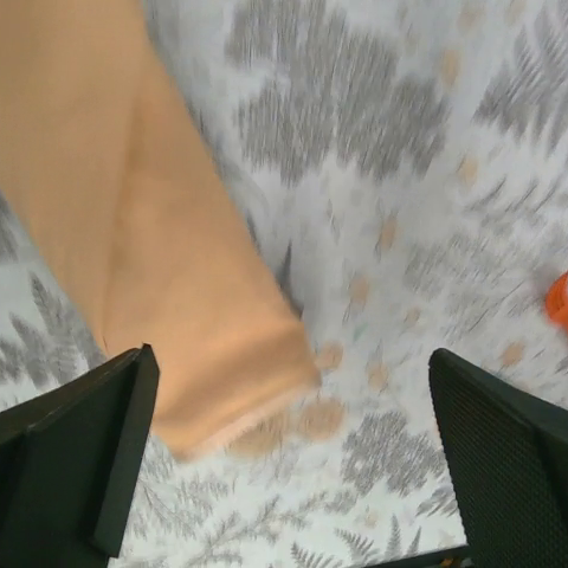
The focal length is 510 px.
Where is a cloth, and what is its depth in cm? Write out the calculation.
Position in the image: (52, 82)
Endpoints: (31, 237), (197, 137)
Span in pixels = sqrt((197 - 31)^2 + (237 - 137)^2) = 194 px
True span: about 8.2 cm
Distance = focal length * true span / span in pixels = 510 * 8.2 / 194 = 21.6 cm
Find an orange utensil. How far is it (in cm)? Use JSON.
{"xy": [561, 310], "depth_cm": 34.8}
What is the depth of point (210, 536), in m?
0.296
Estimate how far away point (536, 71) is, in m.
0.296
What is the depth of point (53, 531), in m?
0.088
